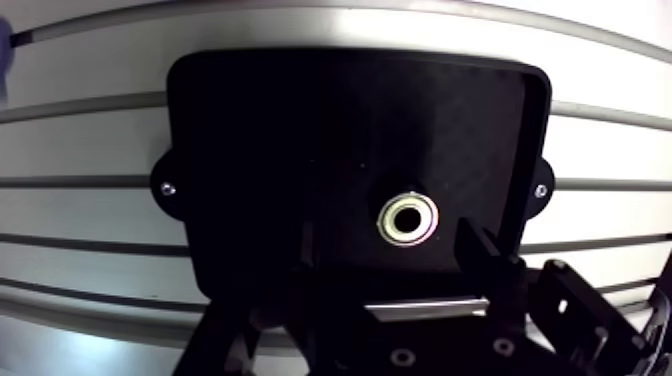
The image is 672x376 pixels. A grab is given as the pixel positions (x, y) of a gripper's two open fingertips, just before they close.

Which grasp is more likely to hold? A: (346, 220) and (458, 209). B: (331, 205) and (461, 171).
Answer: A

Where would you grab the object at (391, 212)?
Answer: [[359, 232], [447, 192]]

